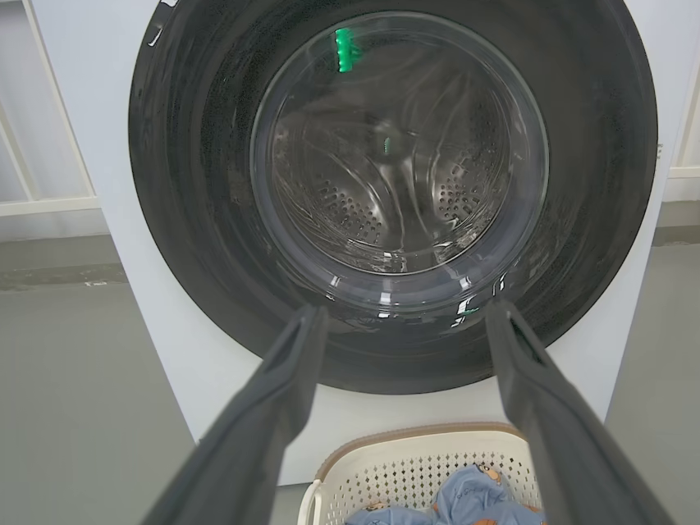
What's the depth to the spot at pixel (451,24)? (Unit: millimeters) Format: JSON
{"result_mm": 316}

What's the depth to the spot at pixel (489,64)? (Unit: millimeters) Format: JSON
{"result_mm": 337}

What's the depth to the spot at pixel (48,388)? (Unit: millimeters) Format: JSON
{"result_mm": 890}

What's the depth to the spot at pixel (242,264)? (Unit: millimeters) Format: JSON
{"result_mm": 421}

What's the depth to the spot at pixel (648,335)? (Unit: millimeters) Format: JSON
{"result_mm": 796}

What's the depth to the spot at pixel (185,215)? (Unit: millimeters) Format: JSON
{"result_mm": 392}

